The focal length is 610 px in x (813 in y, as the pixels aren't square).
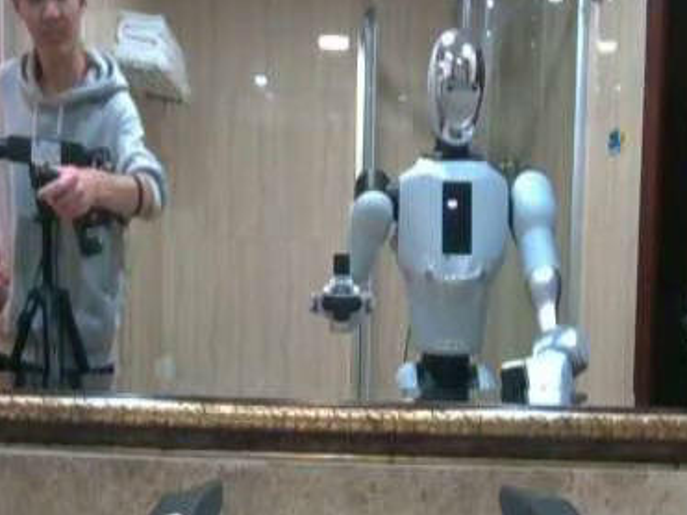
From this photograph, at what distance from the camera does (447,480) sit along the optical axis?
1.680 ft

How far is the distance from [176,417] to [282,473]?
0.10m

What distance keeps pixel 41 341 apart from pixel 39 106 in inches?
11.50

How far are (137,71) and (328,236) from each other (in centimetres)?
129.9

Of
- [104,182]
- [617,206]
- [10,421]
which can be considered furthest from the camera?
[617,206]

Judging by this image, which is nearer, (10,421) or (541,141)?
(10,421)

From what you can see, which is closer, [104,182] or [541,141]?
[104,182]

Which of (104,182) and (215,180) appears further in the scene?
(215,180)

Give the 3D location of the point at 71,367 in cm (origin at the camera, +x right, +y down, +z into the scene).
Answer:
(-42.7, 12.9, 93.3)

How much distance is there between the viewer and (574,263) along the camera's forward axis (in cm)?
141.1

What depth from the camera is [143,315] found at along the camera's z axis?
55.09 inches

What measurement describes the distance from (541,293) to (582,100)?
0.61 metres

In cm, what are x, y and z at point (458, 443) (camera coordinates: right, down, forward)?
(9.7, 12.0, 51.7)

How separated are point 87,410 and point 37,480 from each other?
2.34 inches

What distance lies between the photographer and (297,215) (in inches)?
63.89

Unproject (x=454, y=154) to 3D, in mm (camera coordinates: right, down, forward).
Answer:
(178, -124, 1003)

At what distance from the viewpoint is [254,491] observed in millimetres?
502

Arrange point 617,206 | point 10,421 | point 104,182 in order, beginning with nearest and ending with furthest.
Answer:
point 10,421 < point 104,182 < point 617,206

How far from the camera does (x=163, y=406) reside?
505 mm

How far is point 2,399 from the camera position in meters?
0.50

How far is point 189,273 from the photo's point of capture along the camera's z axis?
1.57m

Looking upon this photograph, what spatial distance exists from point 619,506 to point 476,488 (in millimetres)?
124

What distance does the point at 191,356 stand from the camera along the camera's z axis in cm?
154.8
